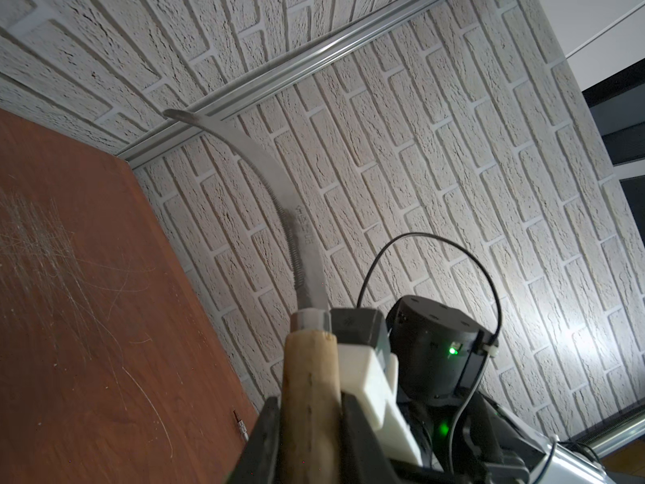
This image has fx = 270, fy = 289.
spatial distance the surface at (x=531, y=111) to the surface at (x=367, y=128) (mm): 354
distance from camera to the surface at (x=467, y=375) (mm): 209
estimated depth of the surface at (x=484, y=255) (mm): 620
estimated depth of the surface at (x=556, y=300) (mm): 634
